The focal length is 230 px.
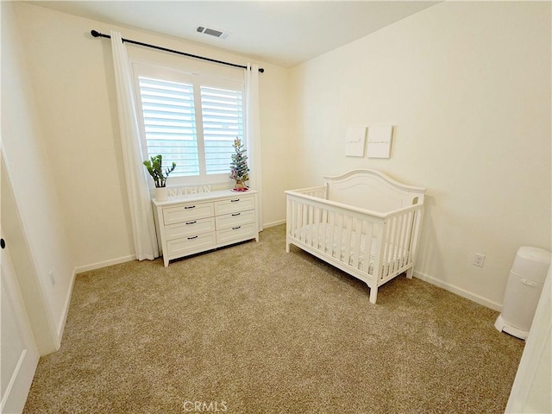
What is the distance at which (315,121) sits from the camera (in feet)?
10.9

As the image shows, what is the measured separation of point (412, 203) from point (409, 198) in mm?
55

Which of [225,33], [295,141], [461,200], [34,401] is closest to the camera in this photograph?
[34,401]

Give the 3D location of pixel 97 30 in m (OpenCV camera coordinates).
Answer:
(-1.72, -1.71, 2.23)

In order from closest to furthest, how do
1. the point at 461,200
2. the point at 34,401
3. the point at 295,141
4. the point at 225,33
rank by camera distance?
the point at 34,401, the point at 461,200, the point at 225,33, the point at 295,141

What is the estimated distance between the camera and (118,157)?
2504 millimetres

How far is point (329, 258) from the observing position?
7.77 ft

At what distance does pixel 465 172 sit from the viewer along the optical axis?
6.38 feet

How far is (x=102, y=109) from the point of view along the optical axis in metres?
2.35

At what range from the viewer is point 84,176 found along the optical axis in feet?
7.77

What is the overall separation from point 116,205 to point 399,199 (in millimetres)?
3067

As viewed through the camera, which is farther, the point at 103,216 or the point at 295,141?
the point at 295,141

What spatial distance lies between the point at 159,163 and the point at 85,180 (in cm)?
73

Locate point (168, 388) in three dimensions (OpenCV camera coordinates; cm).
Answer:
(-60, 102, 129)

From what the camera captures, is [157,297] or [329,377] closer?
[329,377]

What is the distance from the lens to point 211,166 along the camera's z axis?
3.16m

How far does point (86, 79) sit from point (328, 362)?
3194 millimetres

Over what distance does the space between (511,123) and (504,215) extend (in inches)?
26.9

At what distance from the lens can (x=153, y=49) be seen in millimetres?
2520

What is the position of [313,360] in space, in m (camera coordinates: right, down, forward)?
(0.24, 0.97, 1.46)

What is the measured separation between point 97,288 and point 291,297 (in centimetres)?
185

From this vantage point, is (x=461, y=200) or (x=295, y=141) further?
(x=295, y=141)

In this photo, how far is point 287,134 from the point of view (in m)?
3.81
